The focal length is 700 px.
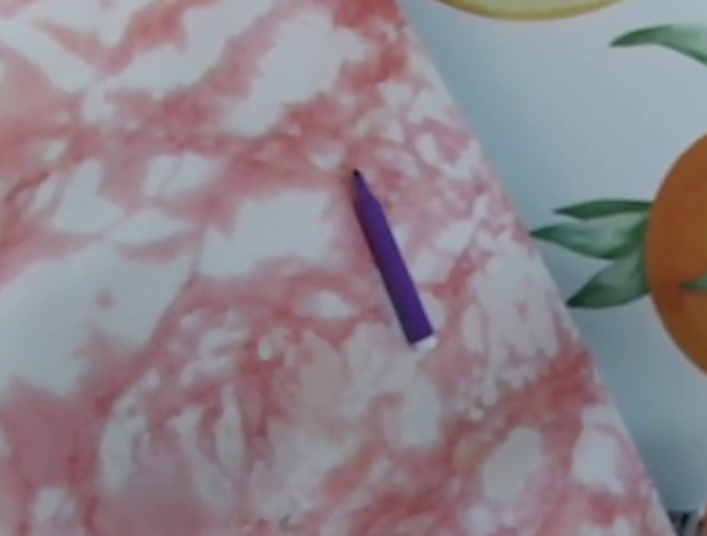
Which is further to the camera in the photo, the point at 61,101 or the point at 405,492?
the point at 405,492

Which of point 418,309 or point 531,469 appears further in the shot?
point 531,469

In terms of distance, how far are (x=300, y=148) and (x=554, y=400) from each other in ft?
0.890

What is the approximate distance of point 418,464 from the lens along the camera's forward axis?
39.2cm

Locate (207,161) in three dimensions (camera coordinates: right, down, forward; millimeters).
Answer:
(-80, -59, 374)

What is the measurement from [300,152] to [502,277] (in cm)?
19.6

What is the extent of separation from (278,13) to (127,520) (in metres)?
0.349

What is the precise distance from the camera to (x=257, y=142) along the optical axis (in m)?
0.406

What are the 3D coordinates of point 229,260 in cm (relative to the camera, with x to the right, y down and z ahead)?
(-6.5, -0.5, 35.9)

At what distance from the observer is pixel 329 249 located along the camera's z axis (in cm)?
41.3

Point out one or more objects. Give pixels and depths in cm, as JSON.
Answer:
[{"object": "purple pen", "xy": [392, 258], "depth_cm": 43.0}]

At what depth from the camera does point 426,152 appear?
1.719 feet

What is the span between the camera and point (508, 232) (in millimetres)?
561

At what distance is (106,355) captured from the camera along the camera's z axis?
29.1 cm

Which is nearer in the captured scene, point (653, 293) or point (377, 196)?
point (377, 196)

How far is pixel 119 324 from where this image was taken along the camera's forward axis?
0.301 meters

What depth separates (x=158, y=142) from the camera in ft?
1.168

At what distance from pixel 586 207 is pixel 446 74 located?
18.5 cm
